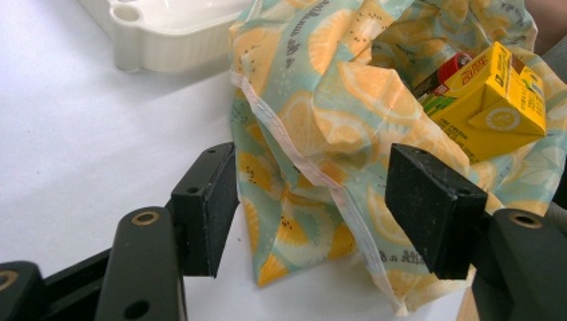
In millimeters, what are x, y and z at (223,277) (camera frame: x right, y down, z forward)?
(-32, 62, 153)

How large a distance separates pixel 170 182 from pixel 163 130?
1.36 inches

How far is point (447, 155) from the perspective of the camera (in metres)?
0.098

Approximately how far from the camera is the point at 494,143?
6.23 inches

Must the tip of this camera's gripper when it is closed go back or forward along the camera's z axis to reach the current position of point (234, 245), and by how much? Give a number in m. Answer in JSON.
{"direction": "forward", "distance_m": 0.051}

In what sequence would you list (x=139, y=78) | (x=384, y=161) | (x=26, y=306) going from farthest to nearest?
(x=139, y=78) > (x=384, y=161) > (x=26, y=306)

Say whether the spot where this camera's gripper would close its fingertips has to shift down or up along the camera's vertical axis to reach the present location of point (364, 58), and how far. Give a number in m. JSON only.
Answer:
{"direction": "up", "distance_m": 0.058}

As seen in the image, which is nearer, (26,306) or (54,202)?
(26,306)

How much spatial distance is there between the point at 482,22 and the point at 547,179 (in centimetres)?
16.2

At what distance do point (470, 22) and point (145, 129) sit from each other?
0.280m

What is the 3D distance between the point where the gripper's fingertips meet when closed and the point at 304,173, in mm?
5

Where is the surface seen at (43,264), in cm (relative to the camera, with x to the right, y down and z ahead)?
(-10.5, 4.5, 12.6)

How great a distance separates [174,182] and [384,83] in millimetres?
122

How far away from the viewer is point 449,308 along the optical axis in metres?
0.201

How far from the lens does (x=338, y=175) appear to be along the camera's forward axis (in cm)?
11.6

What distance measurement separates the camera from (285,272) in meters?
0.158

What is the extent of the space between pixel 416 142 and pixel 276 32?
0.249ft

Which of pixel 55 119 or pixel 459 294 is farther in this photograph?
pixel 459 294

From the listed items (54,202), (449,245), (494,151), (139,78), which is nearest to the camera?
(449,245)

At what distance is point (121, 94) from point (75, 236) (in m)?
0.087

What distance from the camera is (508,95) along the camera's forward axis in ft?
0.469

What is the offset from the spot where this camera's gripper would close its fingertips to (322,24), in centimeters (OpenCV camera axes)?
(0.6, -5.7, 0.5)

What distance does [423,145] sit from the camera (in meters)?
0.097

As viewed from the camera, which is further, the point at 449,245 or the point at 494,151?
the point at 494,151

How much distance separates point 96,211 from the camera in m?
0.143

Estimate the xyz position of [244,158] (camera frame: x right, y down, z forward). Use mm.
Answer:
(-25, -1, 182)

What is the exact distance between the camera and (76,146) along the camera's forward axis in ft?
0.502
